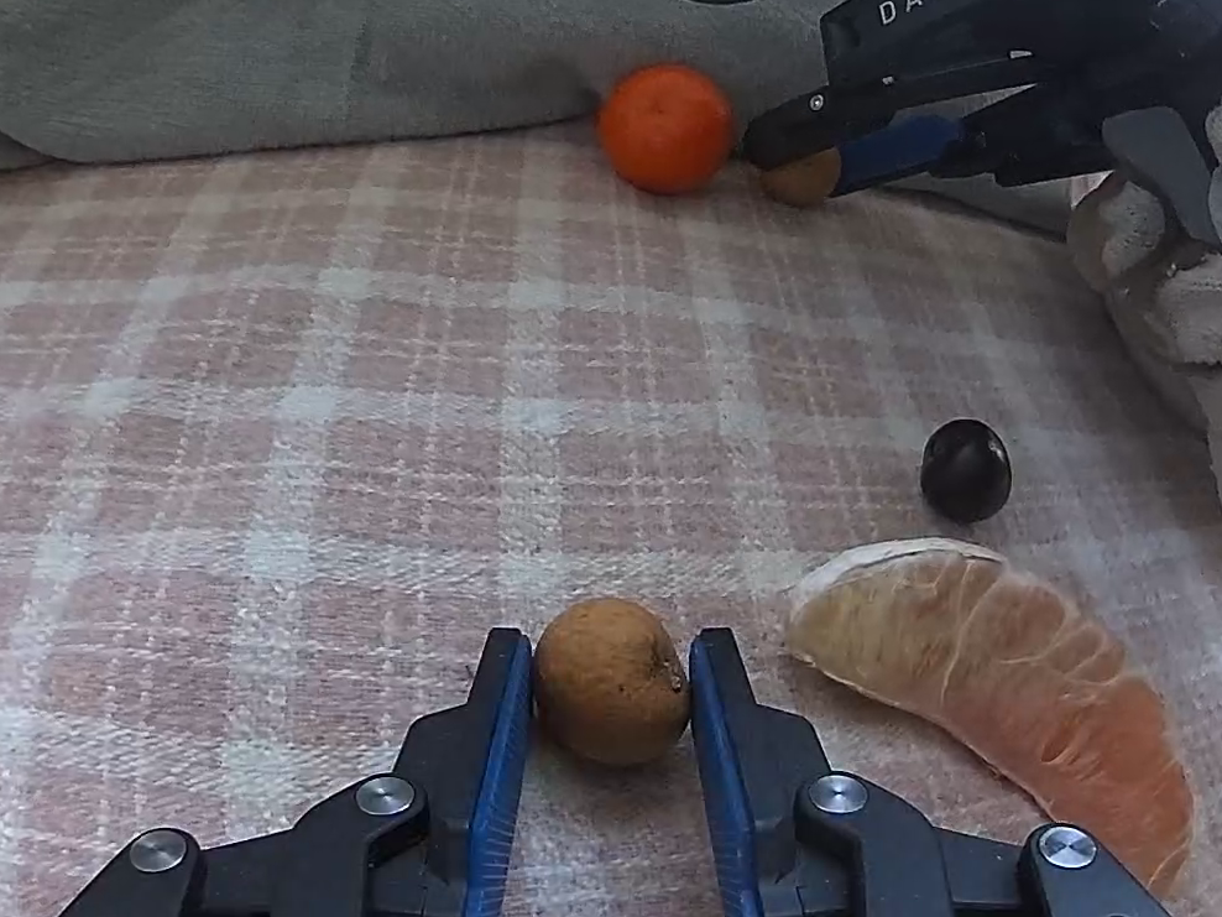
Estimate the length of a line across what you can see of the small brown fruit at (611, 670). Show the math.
Physical span ≈ 2.7 cm
Opposite edges: (611, 598), (611, 765)
Span in pixels = 765 − 598 = 167 px
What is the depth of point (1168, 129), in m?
0.129
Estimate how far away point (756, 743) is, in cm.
9.0
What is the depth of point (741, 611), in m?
0.147
